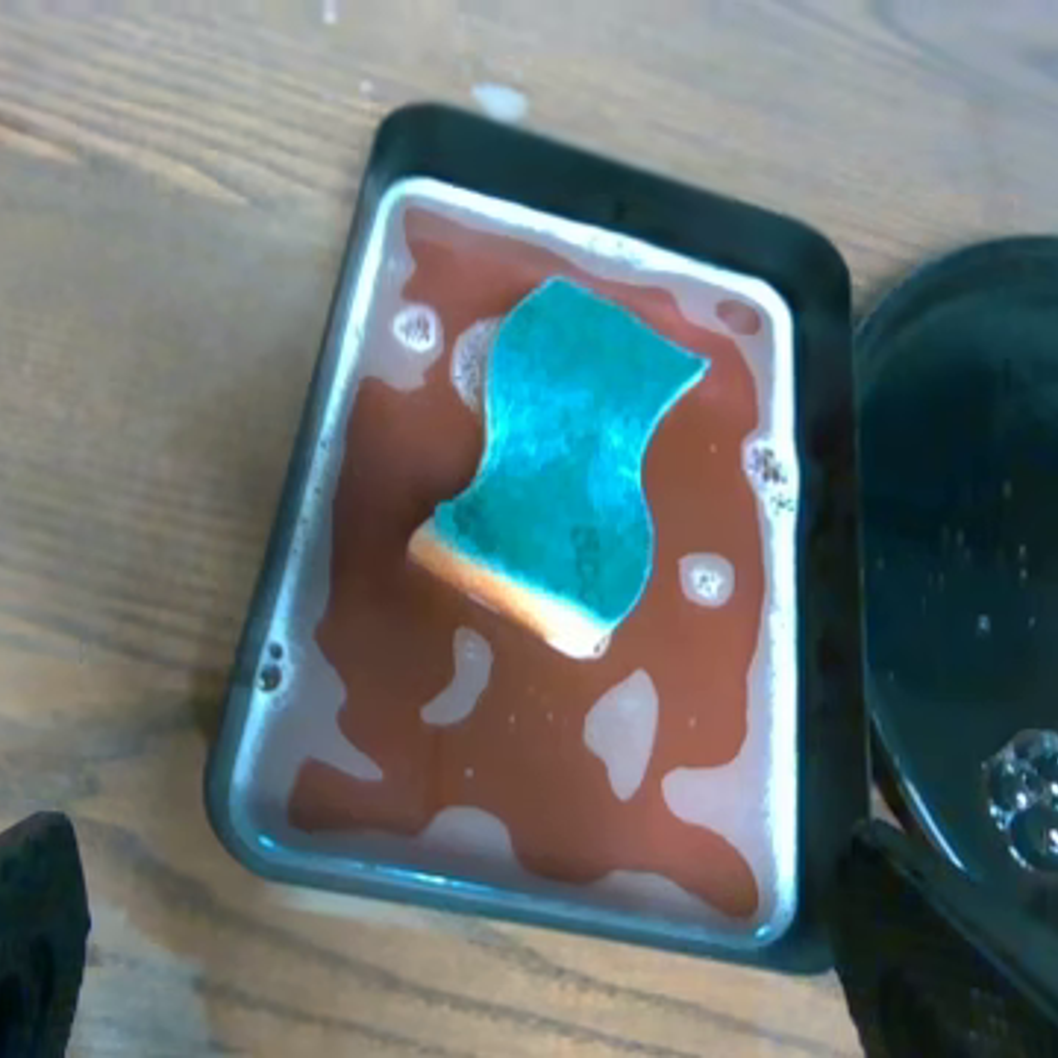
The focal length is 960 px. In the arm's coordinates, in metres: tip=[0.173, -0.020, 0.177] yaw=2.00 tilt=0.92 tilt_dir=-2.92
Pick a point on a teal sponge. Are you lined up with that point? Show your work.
Teal sponge: pixel (559, 456)
Going straight down, the gripper lands at: (282, 934)
Error right in the image ≈ 0.073 m
Error up in the image ≈ 0.142 m
Image right, in the arm's axes = (cos(yaw), sin(yaw)) = (cos(2.00), sin(2.00)) = (-0.416, 0.909)
Image up, in the arm's axes = (-sin(yaw), cos(yaw)) = (-0.909, -0.416)
Move = error right × image right + error up × image up = 0.073 × (-0.416, 0.909) + 0.142 × (-0.909, -0.416) = (-0.159, 0.007) m
New position = tip + move = (0.173, -0.020) + (-0.159, 0.007) = (0.014, -0.013) m
Distance to move = √((-0.159)² + 0.007²) = 0.159 m
Lined up (within 0.02 m)? 0.159 ≥ 0.02, so no
